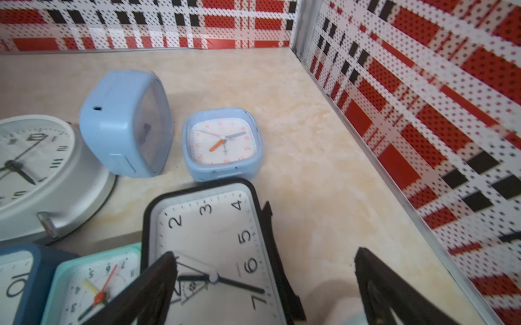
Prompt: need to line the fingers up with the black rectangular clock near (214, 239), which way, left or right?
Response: left

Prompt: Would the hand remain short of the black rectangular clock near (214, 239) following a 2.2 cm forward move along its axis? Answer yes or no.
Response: yes

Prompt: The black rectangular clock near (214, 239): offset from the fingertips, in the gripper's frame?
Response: left: 4.2 cm, down: 3.8 cm and forward: 4.9 cm

